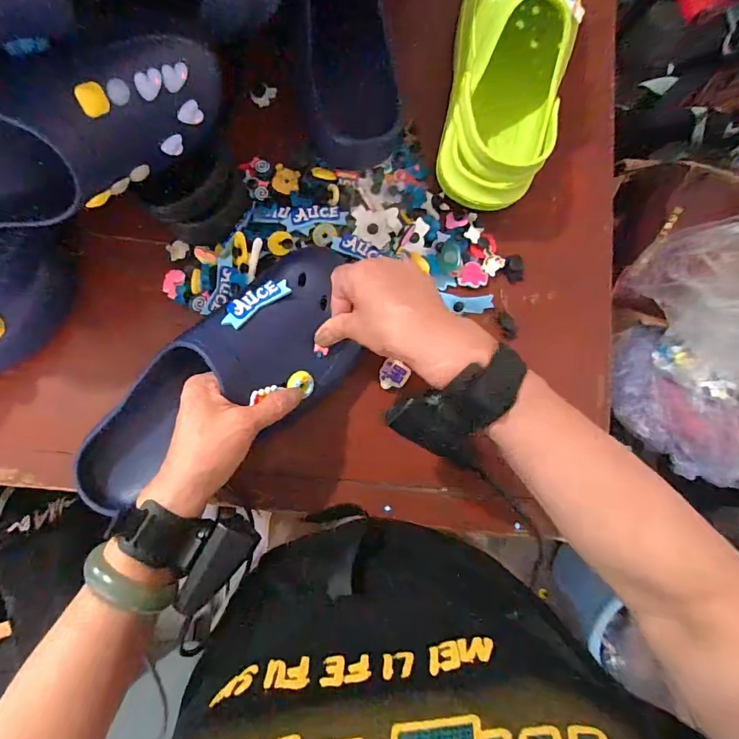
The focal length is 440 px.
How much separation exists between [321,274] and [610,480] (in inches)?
9.93

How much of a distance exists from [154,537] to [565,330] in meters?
0.40

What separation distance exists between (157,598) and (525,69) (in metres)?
0.57

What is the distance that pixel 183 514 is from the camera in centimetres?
30.6

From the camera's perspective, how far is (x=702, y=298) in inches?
28.82

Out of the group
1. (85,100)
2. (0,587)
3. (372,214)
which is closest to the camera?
(85,100)

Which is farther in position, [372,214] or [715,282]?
[715,282]

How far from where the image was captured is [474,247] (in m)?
0.44

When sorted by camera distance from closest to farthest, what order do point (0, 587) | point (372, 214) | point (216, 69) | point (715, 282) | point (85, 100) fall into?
point (85, 100) < point (216, 69) < point (372, 214) < point (0, 587) < point (715, 282)

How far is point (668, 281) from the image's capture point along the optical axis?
2.478 ft

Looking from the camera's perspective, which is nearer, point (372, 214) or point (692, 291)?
point (372, 214)

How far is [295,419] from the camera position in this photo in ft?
1.42

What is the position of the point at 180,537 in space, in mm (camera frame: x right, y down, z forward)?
(-136, 118, 309)

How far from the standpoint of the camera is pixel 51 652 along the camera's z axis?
271mm

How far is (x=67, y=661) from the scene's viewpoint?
0.27 meters

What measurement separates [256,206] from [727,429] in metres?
0.83

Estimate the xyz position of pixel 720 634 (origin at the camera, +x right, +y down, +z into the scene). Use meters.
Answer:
(0.167, 0.126, 0.243)

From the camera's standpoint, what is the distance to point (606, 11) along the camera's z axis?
0.47 metres

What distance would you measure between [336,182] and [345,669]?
38.5cm

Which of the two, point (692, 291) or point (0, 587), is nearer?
point (0, 587)

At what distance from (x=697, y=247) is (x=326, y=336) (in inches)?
26.36

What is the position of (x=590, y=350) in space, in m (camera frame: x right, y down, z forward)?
(0.208, -0.021, 0.452)

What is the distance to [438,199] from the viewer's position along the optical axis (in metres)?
0.44
